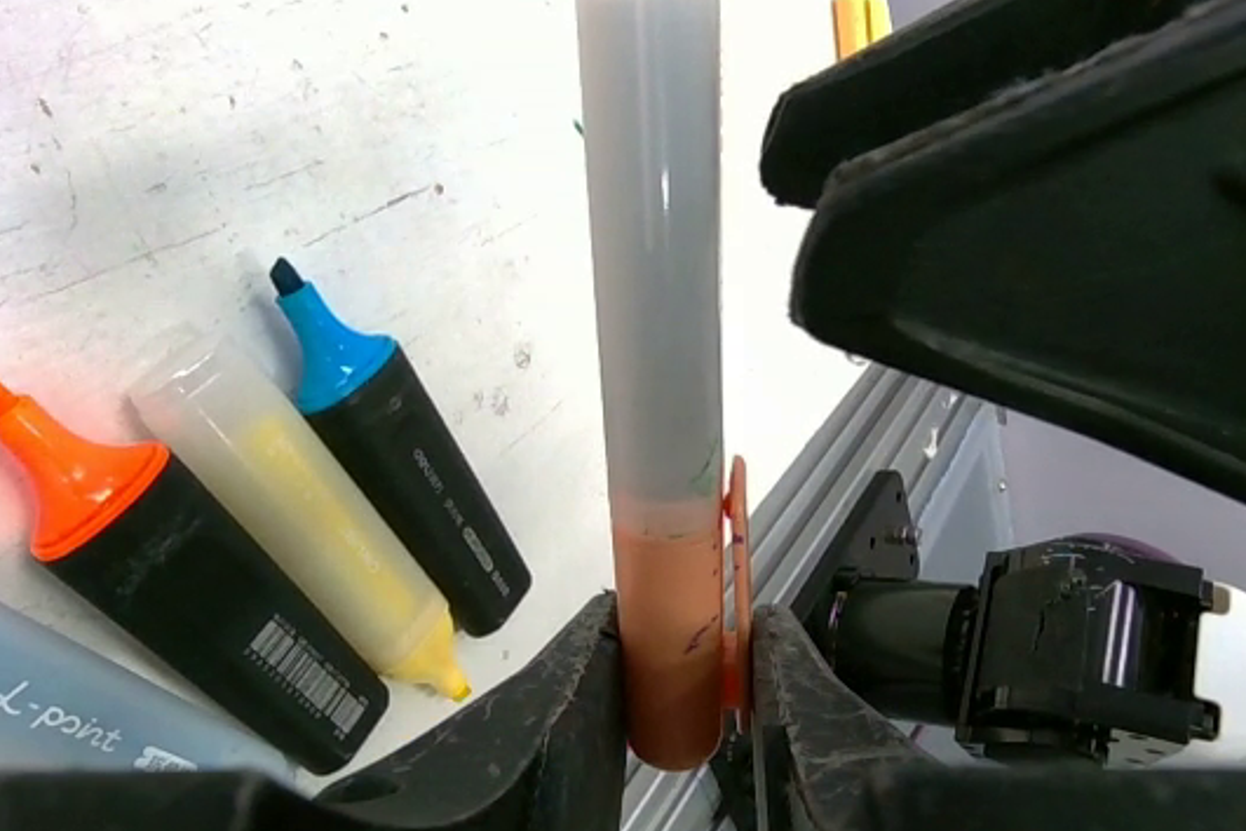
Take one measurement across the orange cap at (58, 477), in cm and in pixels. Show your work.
True size: about 2.0 cm
Opposite edges: (31, 549), (75, 435)
Size in the image = sqrt((75 - 31)^2 + (549 - 435)^2) = 122 px
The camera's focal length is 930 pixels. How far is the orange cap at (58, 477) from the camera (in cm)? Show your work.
Depth = focal length * true size / size in the image = 930 * 2.0 / 122 = 15.2 cm
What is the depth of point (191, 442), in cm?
16.6
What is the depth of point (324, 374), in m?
0.19
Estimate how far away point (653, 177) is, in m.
0.09
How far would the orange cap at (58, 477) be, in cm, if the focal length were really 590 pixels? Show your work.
Depth = focal length * true size / size in the image = 590 * 2.0 / 122 = 9.7 cm
